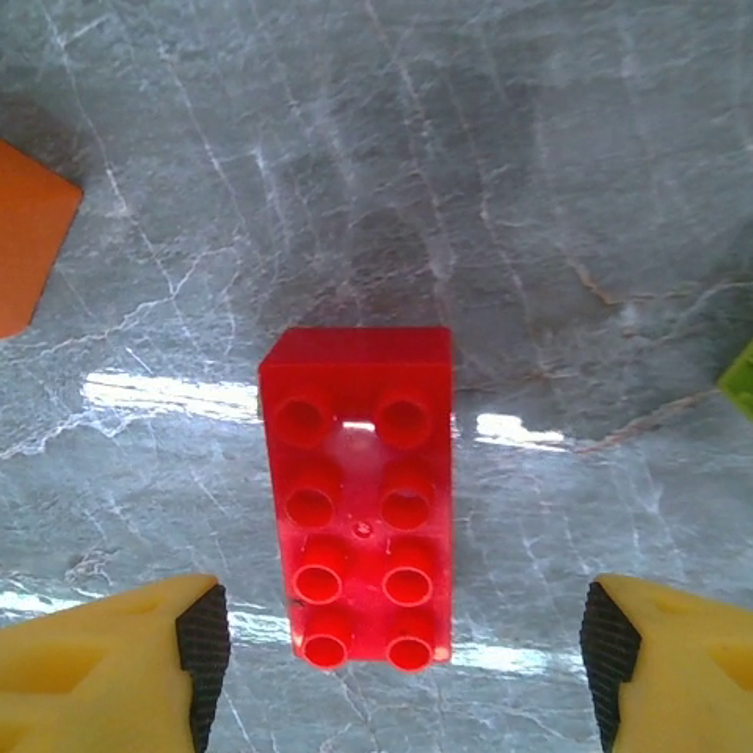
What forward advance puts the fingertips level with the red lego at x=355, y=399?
1.9 centimetres.
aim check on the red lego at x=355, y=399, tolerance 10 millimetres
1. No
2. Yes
1. No
